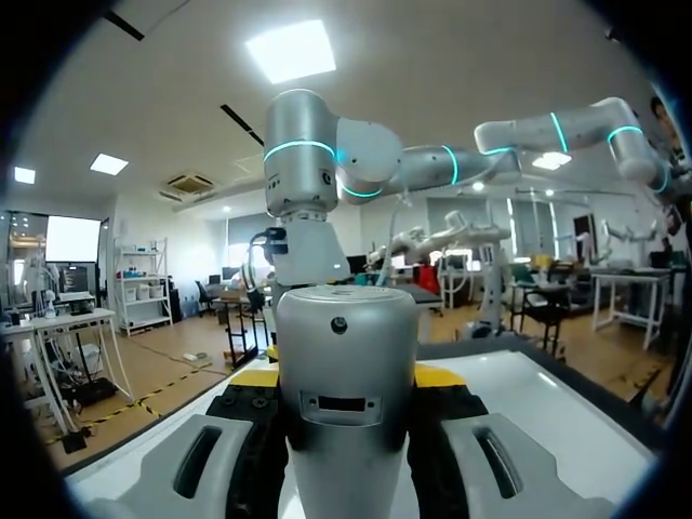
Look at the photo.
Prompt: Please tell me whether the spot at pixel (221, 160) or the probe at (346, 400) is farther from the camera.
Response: the spot at pixel (221, 160)

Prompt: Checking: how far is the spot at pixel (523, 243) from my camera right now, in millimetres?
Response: about 3767 mm

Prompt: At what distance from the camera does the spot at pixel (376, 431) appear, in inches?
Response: about 2.5 in

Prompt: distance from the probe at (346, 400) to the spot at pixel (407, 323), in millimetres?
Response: about 33 mm

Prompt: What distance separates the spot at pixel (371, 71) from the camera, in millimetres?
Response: about 1467 mm

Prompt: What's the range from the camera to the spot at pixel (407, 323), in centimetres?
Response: about 7.3 cm

